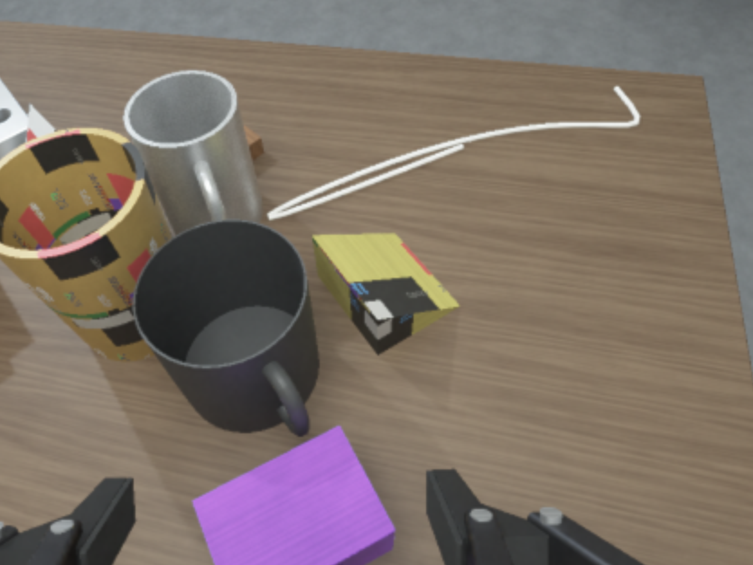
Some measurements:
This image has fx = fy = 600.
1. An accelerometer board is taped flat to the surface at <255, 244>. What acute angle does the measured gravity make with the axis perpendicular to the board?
approx. 90°
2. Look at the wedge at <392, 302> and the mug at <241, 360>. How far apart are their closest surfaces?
approx. 2.8cm
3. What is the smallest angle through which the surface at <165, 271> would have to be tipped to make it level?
approx. 90°
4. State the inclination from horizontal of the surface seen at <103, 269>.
approx. 88°
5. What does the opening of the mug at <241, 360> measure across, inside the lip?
approx. 9.1cm
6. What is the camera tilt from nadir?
approx. 33°
